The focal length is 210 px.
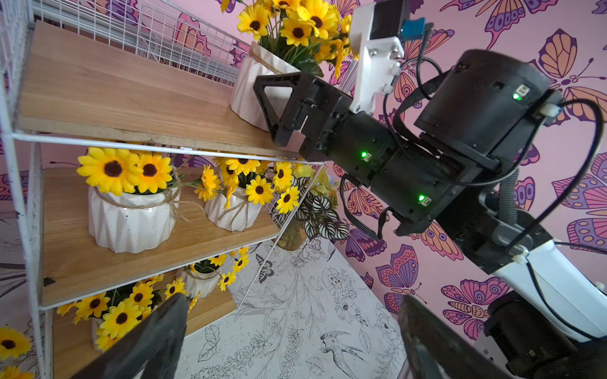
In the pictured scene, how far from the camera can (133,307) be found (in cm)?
27.5

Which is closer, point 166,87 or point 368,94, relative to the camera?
point 368,94

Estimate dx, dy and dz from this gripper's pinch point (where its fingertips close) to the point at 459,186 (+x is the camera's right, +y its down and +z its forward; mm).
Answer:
(127, -50, 67)

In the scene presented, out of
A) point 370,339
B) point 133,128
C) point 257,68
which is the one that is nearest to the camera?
point 133,128

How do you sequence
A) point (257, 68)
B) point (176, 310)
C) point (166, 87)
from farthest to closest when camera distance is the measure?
point (257, 68) → point (166, 87) → point (176, 310)

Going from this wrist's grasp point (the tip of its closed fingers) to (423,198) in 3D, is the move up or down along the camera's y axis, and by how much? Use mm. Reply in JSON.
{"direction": "up", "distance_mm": 41}

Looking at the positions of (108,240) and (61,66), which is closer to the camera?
(61,66)

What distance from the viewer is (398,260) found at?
73.9 cm

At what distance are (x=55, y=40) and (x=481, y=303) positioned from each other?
3.108 ft

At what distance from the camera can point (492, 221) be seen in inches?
6.29

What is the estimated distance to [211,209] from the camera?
0.327 meters

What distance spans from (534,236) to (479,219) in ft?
0.157

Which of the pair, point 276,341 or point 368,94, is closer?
point 368,94

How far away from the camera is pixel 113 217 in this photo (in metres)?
0.215

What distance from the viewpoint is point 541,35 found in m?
0.484

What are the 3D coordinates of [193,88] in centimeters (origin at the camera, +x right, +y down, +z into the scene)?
(-12.2, -11.1, 25.9)

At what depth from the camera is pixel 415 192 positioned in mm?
171

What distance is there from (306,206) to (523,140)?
44.5cm

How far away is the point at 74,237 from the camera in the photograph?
23.3cm

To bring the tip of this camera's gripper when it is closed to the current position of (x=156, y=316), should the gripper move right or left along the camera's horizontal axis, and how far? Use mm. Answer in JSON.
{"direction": "left", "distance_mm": 49}

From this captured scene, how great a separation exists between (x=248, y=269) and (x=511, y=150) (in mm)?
583

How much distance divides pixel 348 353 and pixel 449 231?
20.57 inches

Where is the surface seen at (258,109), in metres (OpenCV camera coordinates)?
(-0.042, -0.087, 0.258)

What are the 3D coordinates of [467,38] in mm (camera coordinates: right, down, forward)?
(469, -372, 571)

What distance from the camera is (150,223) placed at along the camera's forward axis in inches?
9.21

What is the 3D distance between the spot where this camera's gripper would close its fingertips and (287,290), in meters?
0.562

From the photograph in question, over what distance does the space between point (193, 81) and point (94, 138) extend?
169 millimetres
